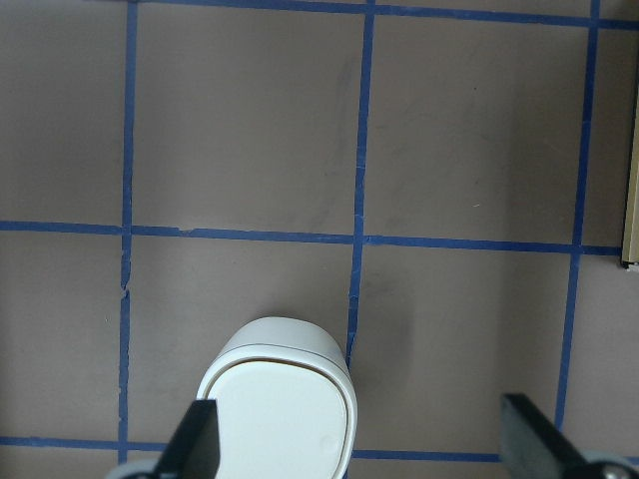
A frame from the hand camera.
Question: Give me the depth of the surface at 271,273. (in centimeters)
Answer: 49 cm

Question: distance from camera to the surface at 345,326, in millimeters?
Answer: 498 mm

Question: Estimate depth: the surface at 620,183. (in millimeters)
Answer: 491 mm

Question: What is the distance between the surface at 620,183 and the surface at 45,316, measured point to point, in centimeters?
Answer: 63 cm

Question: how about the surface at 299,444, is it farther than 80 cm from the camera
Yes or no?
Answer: no

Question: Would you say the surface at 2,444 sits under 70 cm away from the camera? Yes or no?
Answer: yes

